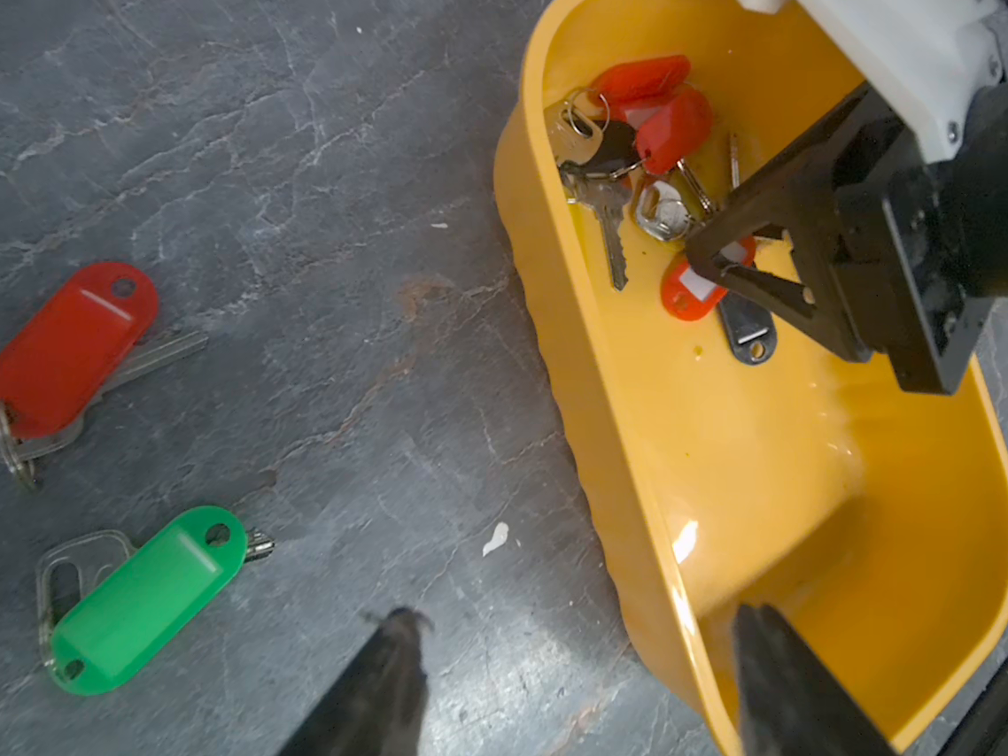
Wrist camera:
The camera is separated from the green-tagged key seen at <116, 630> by 15 centimeters.
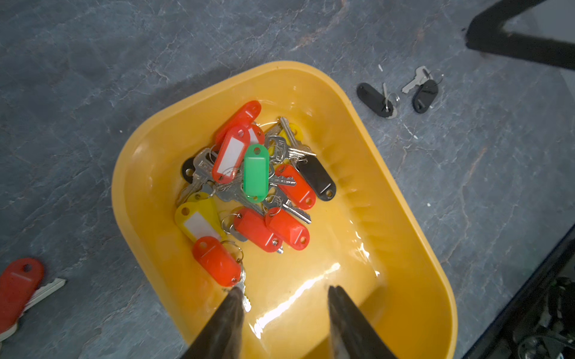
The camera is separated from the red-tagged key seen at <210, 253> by 16 centimeters.
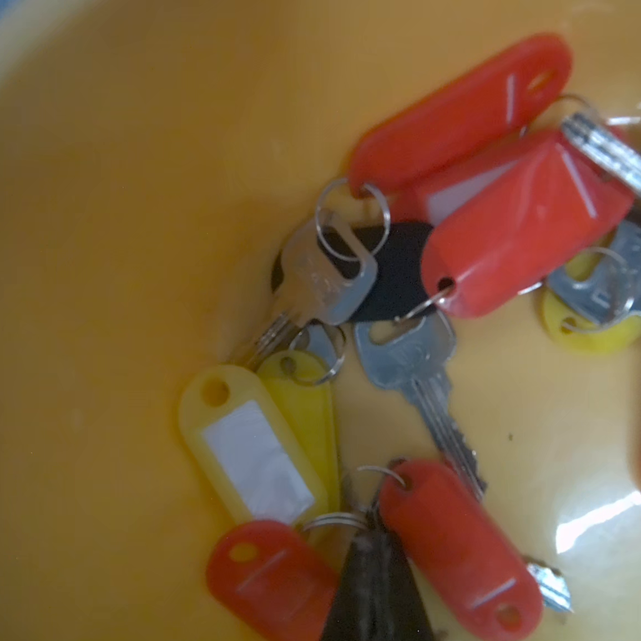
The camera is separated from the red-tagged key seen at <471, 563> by 9 centimeters.
